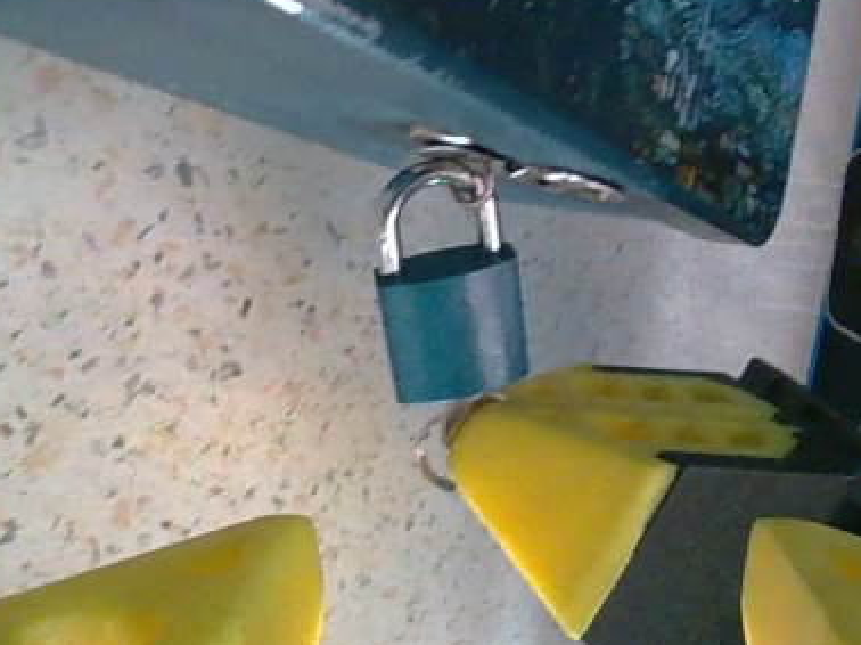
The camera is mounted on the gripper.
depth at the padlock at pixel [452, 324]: 145 mm
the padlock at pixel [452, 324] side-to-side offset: 13 mm left
